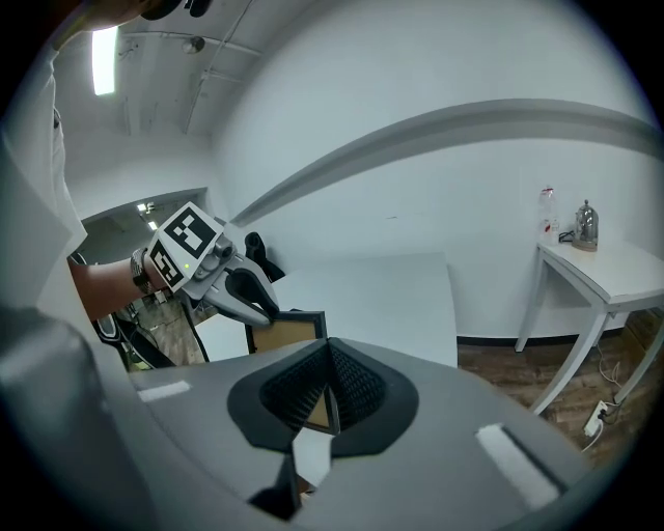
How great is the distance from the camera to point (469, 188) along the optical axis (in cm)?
60.7

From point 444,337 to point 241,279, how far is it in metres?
0.43

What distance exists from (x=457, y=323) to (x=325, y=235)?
1.18 meters

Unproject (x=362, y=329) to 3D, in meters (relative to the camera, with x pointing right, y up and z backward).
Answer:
(0.080, -0.173, -0.403)

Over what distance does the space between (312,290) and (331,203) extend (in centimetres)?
71.1

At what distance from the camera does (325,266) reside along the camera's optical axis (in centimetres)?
107.5

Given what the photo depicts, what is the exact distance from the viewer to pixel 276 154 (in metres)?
1.09

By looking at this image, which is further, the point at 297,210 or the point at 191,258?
the point at 297,210

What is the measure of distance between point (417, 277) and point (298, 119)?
49.68 inches

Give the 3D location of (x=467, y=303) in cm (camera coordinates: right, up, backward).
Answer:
(85.0, -24.2, -80.3)

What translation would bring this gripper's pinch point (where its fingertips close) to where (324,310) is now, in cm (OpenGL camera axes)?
(-2.4, -10.7, -43.3)

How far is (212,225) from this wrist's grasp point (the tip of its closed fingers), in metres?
0.20

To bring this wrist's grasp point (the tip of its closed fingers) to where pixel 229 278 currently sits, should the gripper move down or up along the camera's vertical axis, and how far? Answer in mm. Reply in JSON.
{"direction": "up", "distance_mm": 34}

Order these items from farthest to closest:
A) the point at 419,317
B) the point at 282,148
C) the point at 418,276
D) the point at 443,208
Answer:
the point at 282,148 > the point at 443,208 > the point at 418,276 > the point at 419,317

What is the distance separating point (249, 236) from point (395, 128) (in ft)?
5.02

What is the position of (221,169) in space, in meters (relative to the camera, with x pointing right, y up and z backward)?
(-1.557, 1.338, -1.727)

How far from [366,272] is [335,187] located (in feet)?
2.19

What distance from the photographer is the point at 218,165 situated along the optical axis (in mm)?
1762

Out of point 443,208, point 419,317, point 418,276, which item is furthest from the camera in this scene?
point 443,208

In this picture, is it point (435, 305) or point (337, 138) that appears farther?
point (337, 138)

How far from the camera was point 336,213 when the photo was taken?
113.0 centimetres

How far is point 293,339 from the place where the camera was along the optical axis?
20.5 centimetres

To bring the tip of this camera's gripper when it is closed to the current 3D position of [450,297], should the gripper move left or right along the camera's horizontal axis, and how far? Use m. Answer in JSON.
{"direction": "right", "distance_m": 0.370}

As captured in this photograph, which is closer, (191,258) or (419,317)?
(191,258)

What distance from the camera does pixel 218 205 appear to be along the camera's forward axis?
1.93 metres

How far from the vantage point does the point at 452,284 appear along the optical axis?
2.699 feet

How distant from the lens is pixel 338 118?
0.72m
